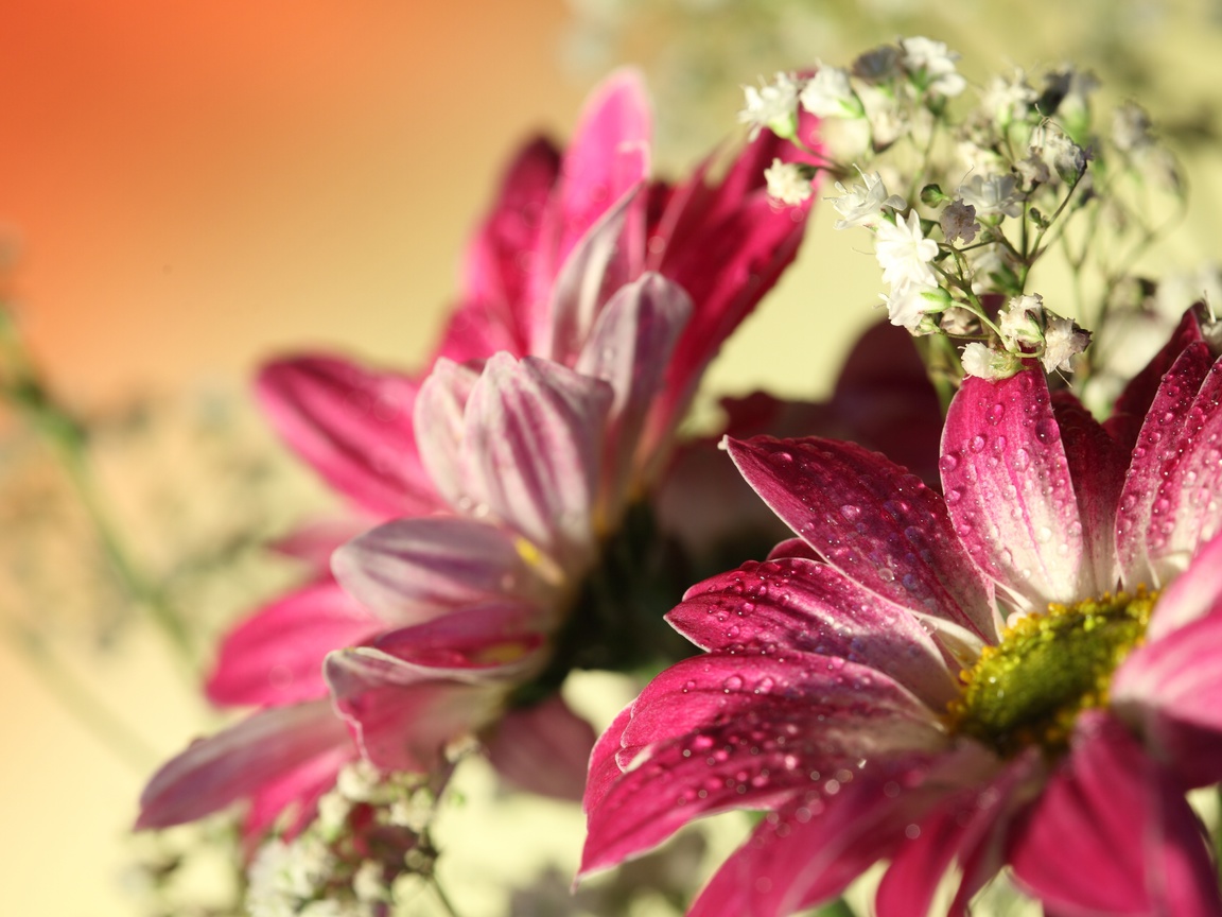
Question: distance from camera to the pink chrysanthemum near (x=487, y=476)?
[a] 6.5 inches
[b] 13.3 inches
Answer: a

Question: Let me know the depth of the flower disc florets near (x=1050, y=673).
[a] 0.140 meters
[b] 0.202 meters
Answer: a

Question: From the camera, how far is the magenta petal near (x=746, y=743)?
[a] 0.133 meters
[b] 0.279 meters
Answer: a

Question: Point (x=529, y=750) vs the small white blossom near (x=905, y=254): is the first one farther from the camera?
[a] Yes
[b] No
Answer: a

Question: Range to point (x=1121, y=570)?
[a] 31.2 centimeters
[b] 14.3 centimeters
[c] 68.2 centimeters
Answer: b

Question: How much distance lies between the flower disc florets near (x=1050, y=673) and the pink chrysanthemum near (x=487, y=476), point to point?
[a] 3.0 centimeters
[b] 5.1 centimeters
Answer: b

